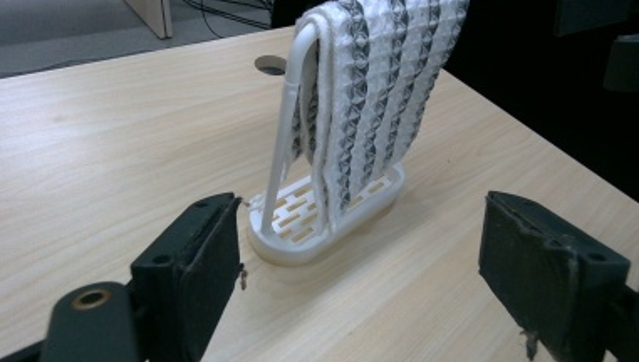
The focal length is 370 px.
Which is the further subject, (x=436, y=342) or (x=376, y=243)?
(x=376, y=243)

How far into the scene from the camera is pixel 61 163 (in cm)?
32.1

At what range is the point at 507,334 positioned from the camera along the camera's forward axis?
290mm

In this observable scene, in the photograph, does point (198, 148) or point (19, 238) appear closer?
point (19, 238)

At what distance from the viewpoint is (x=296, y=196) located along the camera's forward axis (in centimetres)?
32.9

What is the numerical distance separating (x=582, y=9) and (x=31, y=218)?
1.310ft

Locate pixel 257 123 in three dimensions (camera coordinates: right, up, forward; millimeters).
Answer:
(-68, 63, 404)

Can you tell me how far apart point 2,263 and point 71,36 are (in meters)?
1.588

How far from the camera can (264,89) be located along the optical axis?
449 mm

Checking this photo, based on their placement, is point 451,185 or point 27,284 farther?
point 451,185

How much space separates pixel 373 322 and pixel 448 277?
0.087 meters

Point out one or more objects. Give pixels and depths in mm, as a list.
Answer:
- rack (307, 230): 307 mm
- cloth (371, 87): 198 mm

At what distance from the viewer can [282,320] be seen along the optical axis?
0.866ft

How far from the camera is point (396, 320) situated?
280mm

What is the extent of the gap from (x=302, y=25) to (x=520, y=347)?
29.1cm

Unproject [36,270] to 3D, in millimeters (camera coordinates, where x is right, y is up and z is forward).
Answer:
(-196, -62, 255)

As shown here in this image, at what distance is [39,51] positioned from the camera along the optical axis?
1.385m

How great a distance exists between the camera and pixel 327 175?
20.9cm
